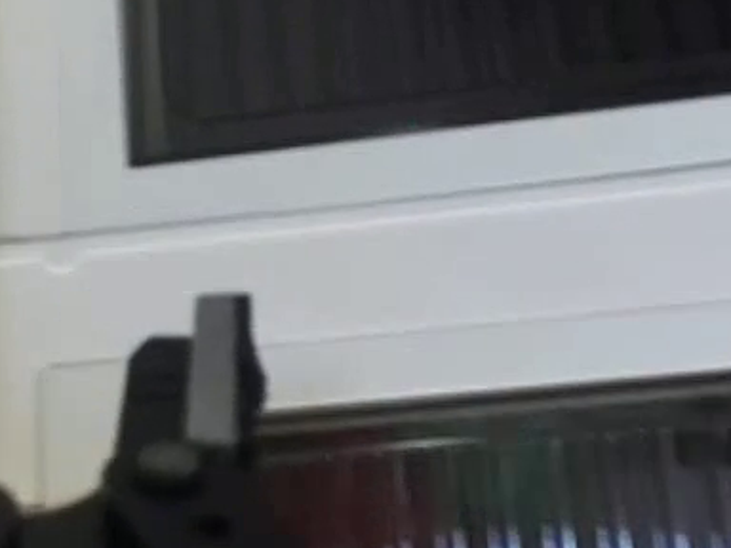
The camera's distance to the spot at pixel x=486, y=136 comes out to 32.5 cm.
The range from the camera to the spot at pixel x=322, y=252 is 32.5 cm.
Along the camera's viewing axis, the spot at pixel x=139, y=236 is 33.0 cm out.
Of the spot at pixel x=200, y=387 and the spot at pixel x=621, y=368, the camera is farther from the spot at pixel x=621, y=368.
distance from the spot at pixel x=200, y=387 to the spot at pixel x=486, y=136 is roughly 19.4 cm
